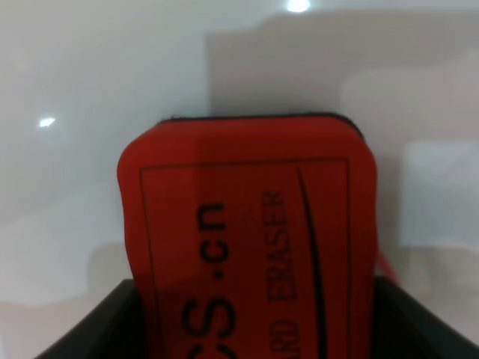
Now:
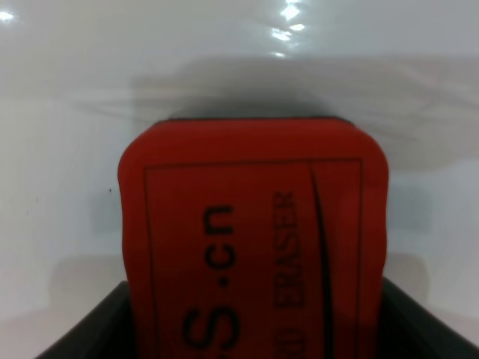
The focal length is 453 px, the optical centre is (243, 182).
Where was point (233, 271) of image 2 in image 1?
moved
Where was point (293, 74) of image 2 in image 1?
out of view
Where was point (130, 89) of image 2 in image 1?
out of view
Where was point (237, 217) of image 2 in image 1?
moved
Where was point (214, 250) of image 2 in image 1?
moved
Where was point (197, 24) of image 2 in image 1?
out of view
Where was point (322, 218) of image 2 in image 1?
moved
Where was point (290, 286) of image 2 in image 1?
moved
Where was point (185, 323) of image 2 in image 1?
moved
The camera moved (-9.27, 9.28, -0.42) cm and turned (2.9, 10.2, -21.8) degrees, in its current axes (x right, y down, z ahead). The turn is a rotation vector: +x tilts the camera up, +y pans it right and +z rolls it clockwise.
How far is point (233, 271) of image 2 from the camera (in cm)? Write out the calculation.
In image 1: it moved, so can't triangulate
Estimated depth ≈ 9.2 cm
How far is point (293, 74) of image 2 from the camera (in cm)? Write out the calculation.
In image 1: out of view, so can't triangulate
Estimated depth ≈ 12.3 cm
